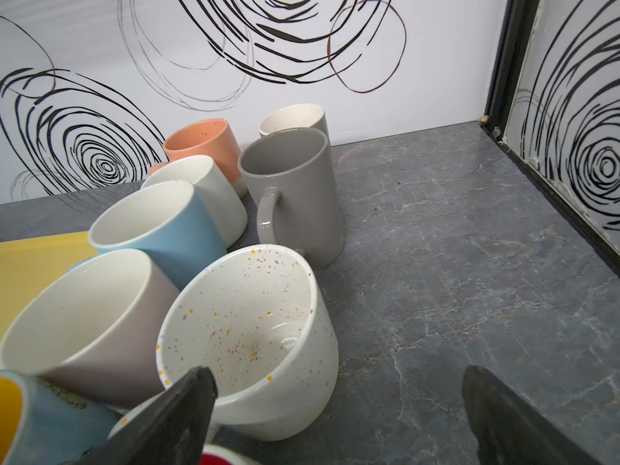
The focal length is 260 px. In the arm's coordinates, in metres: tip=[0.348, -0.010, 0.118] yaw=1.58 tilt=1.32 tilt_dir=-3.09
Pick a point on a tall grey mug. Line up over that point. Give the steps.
Tall grey mug: pixel (297, 193)
Spot straight below the gripper: (364, 451)
Offset right in the picture ~ -0.034 m
Offset up in the picture ~ 0.138 m
Picture right, in the arm's axes = (cos(yaw), sin(yaw)) = (cos(1.58), sin(1.58)) = (-0.009, 1.000)
Picture up, in the arm's axes = (-sin(yaw), cos(yaw)) = (-1.000, -0.009)
Move = offset right * picture right + offset up * picture up = -0.034 * (-0.009, 1.000) + 0.138 * (-1.000, -0.009) = (-0.138, -0.035) m
New position = tip + move = (0.348, -0.010) + (-0.138, -0.035) = (0.210, -0.045) m
Distance to move = sqrt((-0.138)**2 + (-0.035)**2) = 0.142 m
Lined up before the move (within 0.02 m)? 0.142 >= 0.02, so no
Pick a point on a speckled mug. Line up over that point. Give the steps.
Speckled mug: pixel (252, 334)
Spot straight below the gripper: (364, 451)
Offset right in the picture ~ -0.086 m
Offset up in the picture ~ 0.073 m
Picture right, in the arm's axes = (cos(yaw), sin(yaw)) = (cos(1.58), sin(1.58)) = (-0.009, 1.000)
Picture up, in the arm's axes = (-sin(yaw), cos(yaw)) = (-1.000, -0.009)
Move = offset right * picture right + offset up * picture up = -0.086 * (-0.009, 1.000) + 0.073 * (-1.000, -0.009) = (-0.072, -0.087) m
New position = tip + move = (0.348, -0.010) + (-0.072, -0.087) = (0.276, -0.097) m
Distance to move = sqrt((-0.072)**2 + (-0.087)**2) = 0.113 m
Lined up before the move (within 0.02 m)? 0.113 >= 0.02, so no
